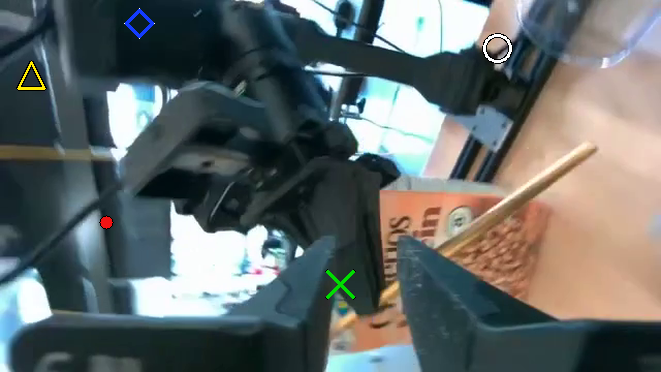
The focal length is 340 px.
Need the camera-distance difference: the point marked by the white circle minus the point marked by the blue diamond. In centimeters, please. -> 37.4
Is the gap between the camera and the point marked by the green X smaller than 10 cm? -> no
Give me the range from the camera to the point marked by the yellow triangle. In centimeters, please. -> 235.2
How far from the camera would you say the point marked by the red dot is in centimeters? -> 314.4
